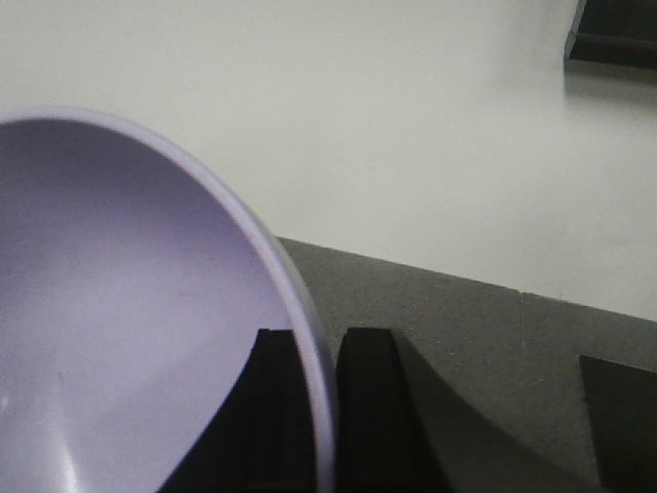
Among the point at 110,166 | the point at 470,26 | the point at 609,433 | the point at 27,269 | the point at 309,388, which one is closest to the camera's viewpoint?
the point at 309,388

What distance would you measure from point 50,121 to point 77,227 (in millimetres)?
40

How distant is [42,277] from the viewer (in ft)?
0.500

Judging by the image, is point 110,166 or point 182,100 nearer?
point 110,166

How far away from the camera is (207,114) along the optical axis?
2.278 ft

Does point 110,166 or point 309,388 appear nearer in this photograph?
point 309,388

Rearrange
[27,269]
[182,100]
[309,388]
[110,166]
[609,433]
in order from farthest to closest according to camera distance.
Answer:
[182,100] > [609,433] > [27,269] > [110,166] > [309,388]

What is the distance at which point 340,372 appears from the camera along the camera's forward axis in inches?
3.99

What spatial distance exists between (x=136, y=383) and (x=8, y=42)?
773 millimetres

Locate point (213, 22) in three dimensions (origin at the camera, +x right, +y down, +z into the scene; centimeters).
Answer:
(-14.5, -25.5, 63.4)

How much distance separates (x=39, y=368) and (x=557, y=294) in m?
0.629

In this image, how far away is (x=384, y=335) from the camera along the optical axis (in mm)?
110

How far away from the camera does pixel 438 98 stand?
59.1 centimetres

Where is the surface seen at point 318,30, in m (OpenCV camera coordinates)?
(-0.014, -0.232, 0.598)

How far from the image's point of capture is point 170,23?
65.1 cm

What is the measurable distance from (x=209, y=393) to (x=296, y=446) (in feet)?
0.271

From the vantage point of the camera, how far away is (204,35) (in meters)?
0.644

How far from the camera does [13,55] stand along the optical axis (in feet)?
2.446

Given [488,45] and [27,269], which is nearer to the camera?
[27,269]

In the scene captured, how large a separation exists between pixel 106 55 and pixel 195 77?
13.5cm

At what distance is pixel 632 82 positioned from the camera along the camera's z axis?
1.727 feet

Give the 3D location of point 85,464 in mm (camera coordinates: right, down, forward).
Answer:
(-74, 72, 156)

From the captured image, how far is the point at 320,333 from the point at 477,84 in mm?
538
